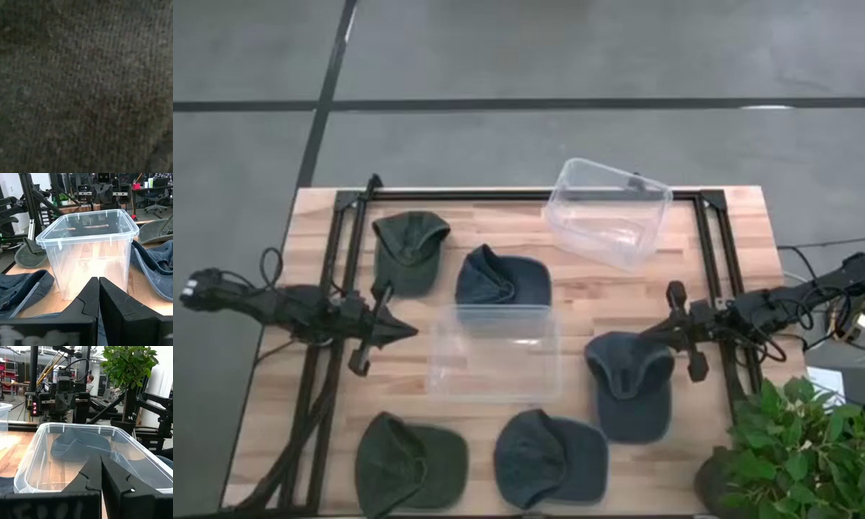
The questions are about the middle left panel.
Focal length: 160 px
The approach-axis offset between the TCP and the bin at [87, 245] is 7 in.
